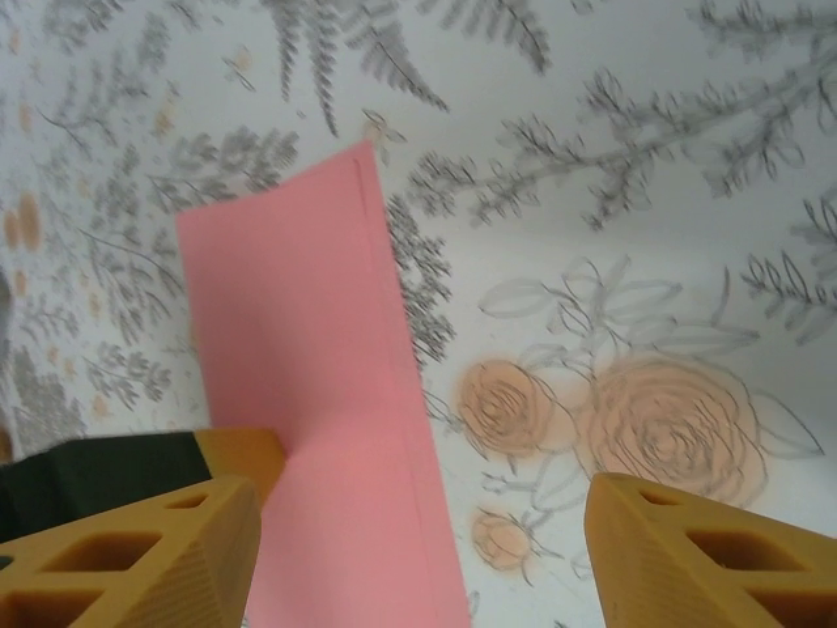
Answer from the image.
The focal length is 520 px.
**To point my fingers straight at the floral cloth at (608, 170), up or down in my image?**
Up.

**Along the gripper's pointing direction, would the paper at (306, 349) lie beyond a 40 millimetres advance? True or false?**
True.

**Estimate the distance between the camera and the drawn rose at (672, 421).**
115 millimetres.

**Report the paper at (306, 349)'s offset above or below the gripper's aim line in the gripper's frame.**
23 millimetres down.

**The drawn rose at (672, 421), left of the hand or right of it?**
Right.

